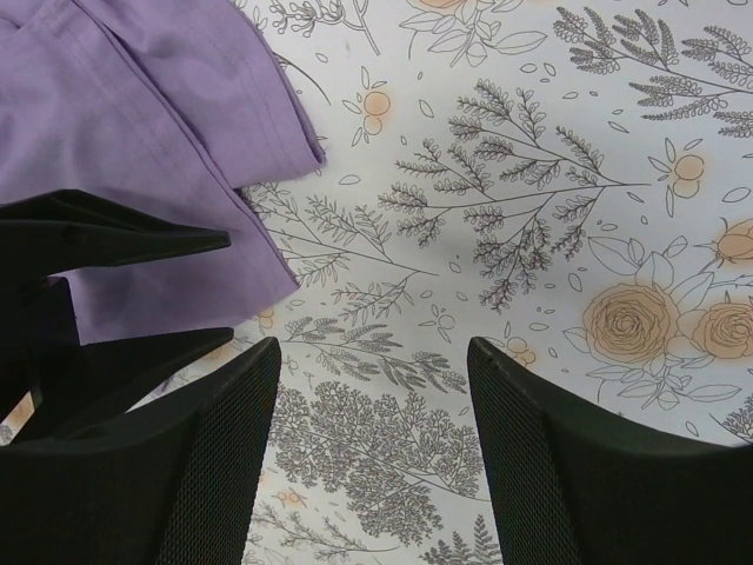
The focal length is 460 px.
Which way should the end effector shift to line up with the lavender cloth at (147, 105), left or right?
left
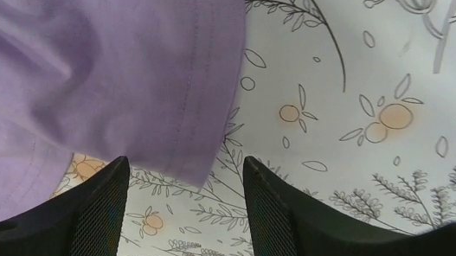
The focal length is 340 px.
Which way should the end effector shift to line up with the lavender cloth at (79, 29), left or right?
left
